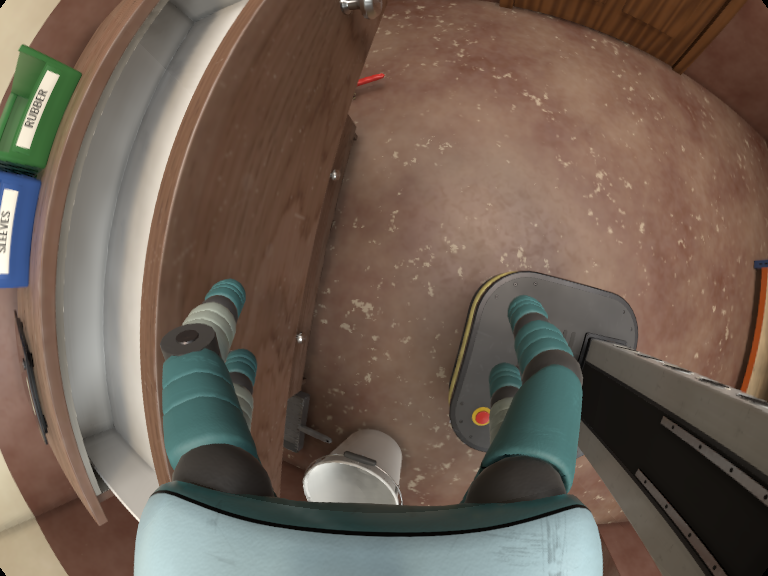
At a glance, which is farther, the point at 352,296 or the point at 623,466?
the point at 352,296

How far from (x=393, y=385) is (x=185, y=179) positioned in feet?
2.805

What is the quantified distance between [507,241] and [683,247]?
0.742 m

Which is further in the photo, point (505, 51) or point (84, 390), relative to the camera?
point (505, 51)

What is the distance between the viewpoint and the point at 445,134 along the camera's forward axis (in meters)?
0.824

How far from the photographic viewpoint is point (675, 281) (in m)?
0.637

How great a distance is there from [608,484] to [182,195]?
59.6 centimetres

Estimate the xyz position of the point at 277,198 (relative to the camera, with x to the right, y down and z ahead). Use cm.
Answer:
(-7.4, -6.2, 18.3)

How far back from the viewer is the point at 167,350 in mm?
60

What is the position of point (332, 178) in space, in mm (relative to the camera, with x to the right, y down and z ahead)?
(-138, -294, 722)

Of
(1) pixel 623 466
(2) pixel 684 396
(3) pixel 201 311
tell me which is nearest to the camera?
(3) pixel 201 311

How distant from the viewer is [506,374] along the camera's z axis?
0.123 meters

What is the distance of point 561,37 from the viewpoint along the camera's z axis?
0.695 metres

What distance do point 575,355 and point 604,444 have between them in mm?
231

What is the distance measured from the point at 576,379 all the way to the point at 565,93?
3.775 ft

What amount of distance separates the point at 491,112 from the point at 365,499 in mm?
1353

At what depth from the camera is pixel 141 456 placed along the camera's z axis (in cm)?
30.5

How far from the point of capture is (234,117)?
0.122 meters

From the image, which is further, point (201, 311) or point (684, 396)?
point (684, 396)

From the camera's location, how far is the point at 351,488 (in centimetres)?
80.6

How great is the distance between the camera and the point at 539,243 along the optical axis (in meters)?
0.766

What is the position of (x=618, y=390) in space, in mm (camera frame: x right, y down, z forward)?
(402, 176, 352)

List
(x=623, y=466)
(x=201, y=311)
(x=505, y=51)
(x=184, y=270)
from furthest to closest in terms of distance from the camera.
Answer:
(x=505, y=51) → (x=623, y=466) → (x=184, y=270) → (x=201, y=311)
